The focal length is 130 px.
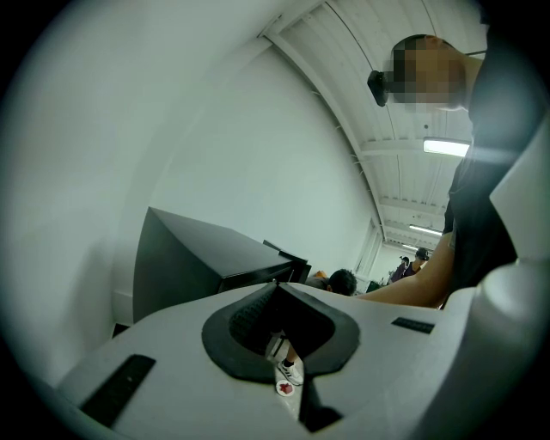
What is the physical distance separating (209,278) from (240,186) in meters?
0.785

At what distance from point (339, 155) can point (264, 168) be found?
121.7cm

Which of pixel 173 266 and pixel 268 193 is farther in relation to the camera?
pixel 268 193

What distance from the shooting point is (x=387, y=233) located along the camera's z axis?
389.1cm

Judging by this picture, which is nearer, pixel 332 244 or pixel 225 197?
pixel 225 197

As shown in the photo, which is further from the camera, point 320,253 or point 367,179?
point 367,179

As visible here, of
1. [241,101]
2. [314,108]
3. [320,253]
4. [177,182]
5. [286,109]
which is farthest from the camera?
[320,253]

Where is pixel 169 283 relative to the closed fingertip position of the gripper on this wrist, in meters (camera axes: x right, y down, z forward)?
(-0.194, 0.060, 0.068)

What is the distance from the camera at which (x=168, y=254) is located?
0.190 m

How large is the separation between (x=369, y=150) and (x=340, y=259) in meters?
1.844

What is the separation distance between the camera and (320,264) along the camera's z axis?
5.631 ft

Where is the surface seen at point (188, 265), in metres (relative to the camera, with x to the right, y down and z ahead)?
(-0.122, 0.065, 0.158)

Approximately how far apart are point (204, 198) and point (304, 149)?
3.241ft

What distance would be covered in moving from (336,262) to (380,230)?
313.0cm

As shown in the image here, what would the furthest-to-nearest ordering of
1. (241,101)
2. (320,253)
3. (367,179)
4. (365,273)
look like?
1. (365,273)
2. (367,179)
3. (320,253)
4. (241,101)

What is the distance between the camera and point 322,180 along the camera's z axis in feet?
4.529

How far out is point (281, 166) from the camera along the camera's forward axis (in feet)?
3.340

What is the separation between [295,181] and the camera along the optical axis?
1.135 meters

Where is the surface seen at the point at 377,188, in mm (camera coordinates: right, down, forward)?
(2277, -684, 2404)

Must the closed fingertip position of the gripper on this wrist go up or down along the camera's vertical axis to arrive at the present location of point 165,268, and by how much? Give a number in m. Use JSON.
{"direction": "down", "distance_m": 0.038}

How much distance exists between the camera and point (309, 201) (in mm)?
1303

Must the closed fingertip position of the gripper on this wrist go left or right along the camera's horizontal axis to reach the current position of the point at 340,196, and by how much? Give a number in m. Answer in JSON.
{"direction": "right", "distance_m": 0.912}

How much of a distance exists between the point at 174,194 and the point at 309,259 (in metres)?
1.481

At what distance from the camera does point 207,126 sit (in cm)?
63.6

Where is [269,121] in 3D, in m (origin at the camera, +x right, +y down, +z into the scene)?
(-0.044, -0.764, 0.871)

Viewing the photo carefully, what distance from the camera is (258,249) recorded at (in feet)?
1.192

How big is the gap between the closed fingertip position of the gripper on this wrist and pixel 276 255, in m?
0.280
